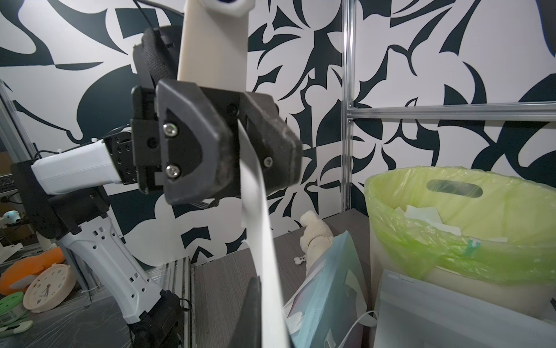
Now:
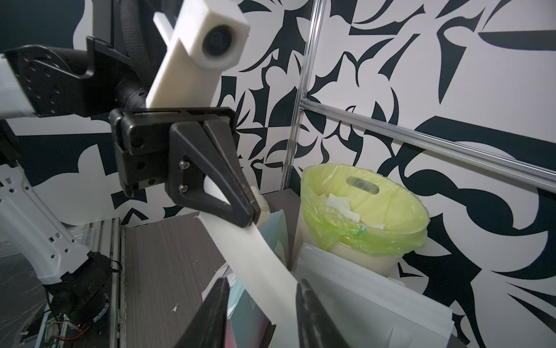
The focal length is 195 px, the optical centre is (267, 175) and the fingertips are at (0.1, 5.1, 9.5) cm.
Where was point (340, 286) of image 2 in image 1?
[455, 333]
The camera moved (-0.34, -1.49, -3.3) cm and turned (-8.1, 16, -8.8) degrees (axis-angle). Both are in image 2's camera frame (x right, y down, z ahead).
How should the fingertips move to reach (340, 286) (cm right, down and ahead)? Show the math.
Match in image 1: (455, 333)
Lens distortion: small
Without the rotation = (455, 333) rotated by (8.1, -16, 8.8) degrees = (343, 287)
Disparity in x = 343 - 340 = 3 px, too small to triangulate
Depth by eye ≈ 30.2 cm
Right of the camera ≈ 11.3 cm
Down from the camera ≈ 16.1 cm
Offset = (right, down, depth) - fingertips = (11.3, 16.1, 30.2) - (0.1, 5.1, 9.5) = (11.2, 11.0, 20.7) cm
Is that point where the fingertips would close? no
